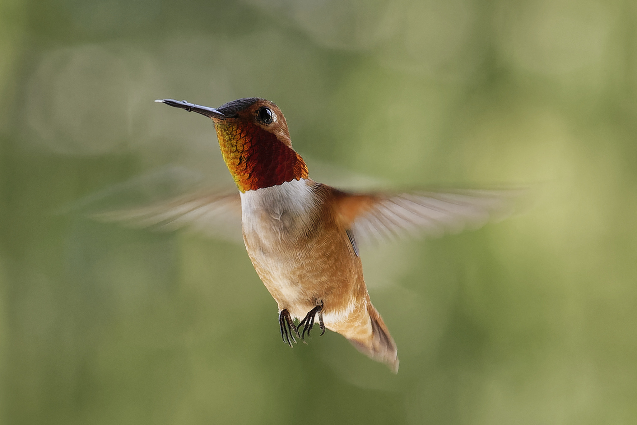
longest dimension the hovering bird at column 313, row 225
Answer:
78 mm
